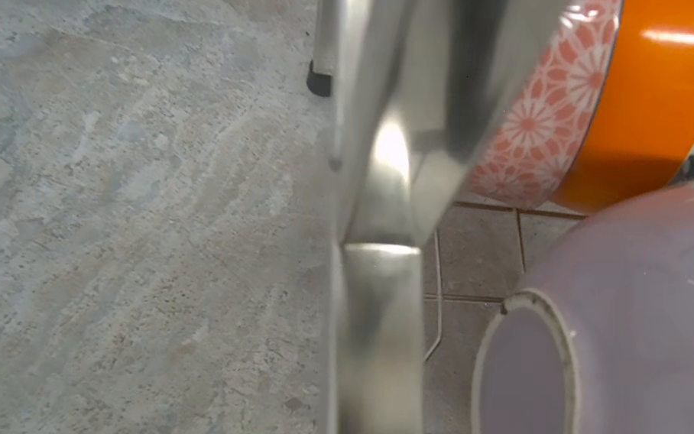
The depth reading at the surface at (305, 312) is 22 cm.
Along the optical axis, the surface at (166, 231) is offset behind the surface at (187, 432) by 4 cm.
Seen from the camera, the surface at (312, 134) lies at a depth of 26 cm.
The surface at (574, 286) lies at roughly 11 cm from the camera.
